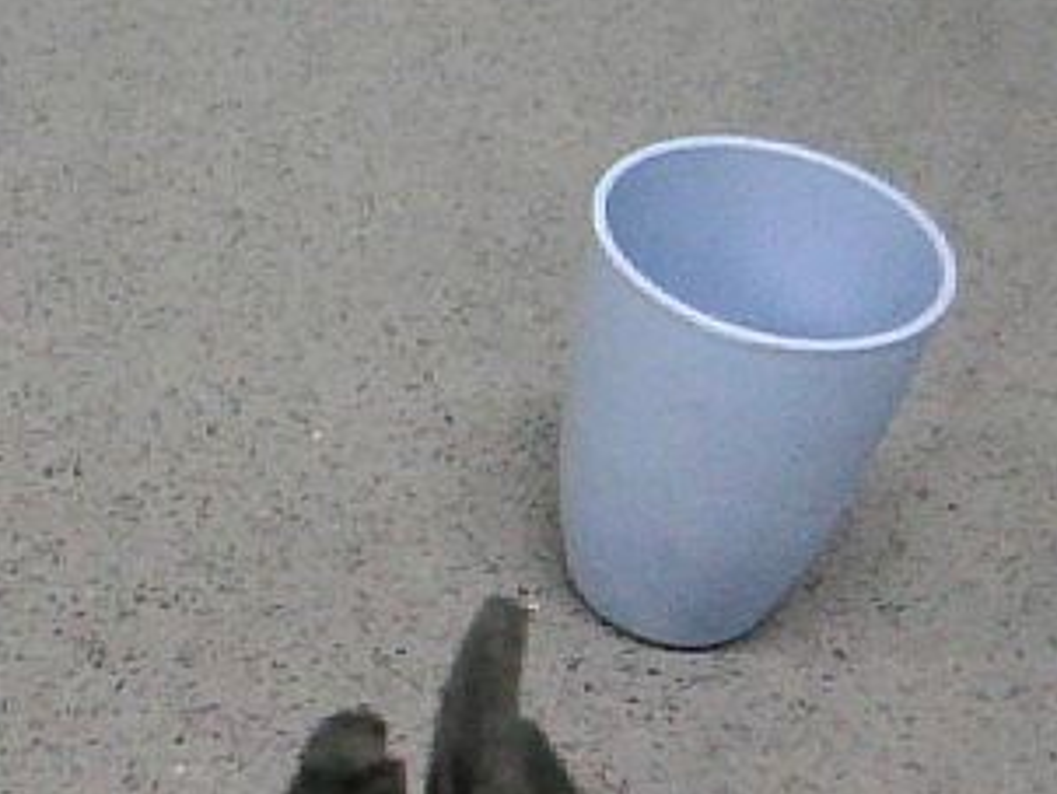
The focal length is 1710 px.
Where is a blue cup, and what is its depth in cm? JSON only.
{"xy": [743, 390], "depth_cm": 34.6}
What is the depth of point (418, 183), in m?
0.559
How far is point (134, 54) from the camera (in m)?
0.595
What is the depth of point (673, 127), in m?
0.608
